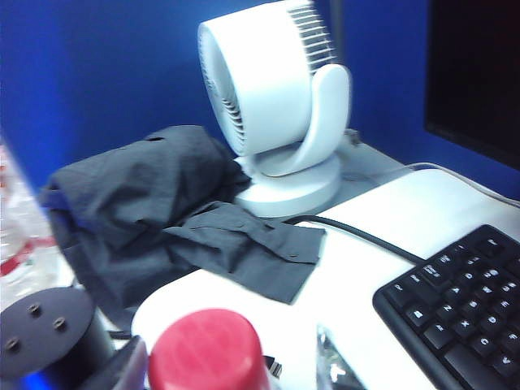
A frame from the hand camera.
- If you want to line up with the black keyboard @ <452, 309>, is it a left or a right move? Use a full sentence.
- To bring the tool in line with the black keyboard @ <452, 309>, nudge it right.
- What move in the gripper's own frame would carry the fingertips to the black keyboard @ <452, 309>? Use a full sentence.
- The hand-frame displacement from the fingertips to the black keyboard @ <452, 309> is 17.1 cm to the right, 17.6 cm down and 16.7 cm forward.
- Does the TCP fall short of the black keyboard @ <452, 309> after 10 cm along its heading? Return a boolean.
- True
